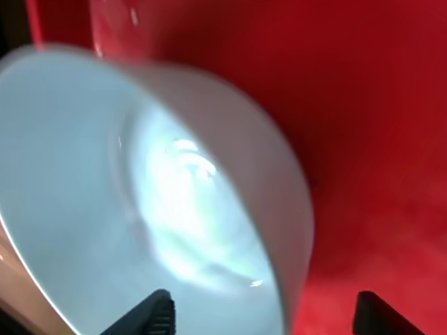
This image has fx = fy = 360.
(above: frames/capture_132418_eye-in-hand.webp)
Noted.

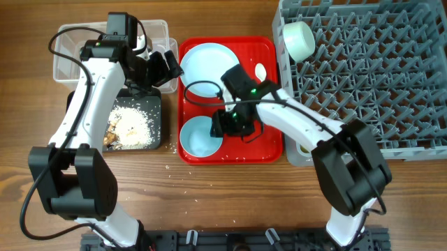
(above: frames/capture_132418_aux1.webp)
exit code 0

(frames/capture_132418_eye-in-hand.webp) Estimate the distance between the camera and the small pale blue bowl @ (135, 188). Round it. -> Approximately 0.15 metres
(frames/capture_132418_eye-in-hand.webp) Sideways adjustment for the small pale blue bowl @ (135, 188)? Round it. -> 0.06 metres to the left
